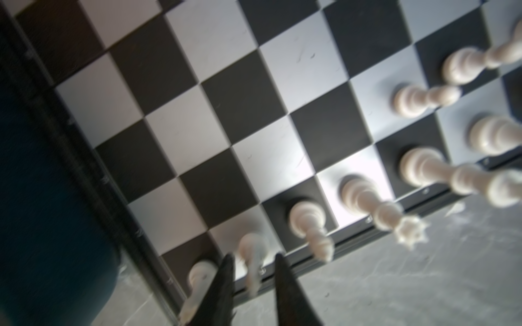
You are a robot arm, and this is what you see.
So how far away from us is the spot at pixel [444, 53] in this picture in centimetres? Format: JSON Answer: {"value_cm": 9.4}
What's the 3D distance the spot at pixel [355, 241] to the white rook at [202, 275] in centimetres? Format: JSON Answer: {"value_cm": 9.4}
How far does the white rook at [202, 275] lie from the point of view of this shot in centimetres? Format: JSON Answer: {"value_cm": 10.7}
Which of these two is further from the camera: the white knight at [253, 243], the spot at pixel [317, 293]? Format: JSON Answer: {"value": "spot at pixel [317, 293]"}
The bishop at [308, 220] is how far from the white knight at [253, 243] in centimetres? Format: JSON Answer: {"value_cm": 3.4}
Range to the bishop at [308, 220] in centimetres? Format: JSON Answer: {"value_cm": 9.5}
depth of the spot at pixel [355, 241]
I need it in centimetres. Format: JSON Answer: {"value_cm": 11.0}
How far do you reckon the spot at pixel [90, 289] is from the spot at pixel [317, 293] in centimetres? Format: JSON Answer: {"value_cm": 14.8}
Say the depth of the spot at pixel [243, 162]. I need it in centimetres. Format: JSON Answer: {"value_cm": 10.4}
